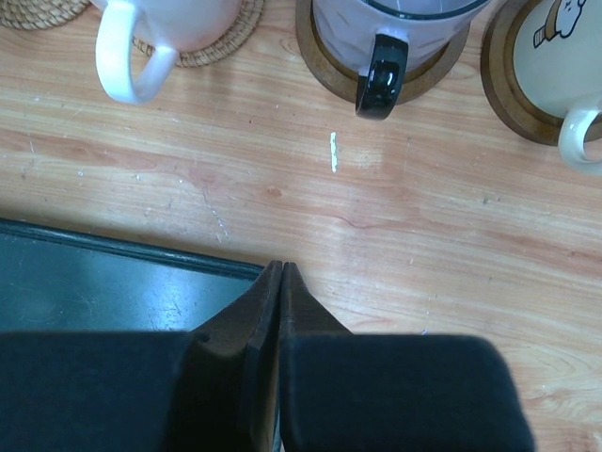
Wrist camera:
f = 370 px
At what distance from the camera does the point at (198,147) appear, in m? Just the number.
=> 0.244
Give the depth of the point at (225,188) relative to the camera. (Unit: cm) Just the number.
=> 24.6
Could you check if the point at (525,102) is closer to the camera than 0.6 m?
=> Yep
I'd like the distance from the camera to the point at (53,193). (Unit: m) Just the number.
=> 0.248
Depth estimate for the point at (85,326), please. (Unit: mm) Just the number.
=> 253
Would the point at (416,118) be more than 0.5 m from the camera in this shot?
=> Nope
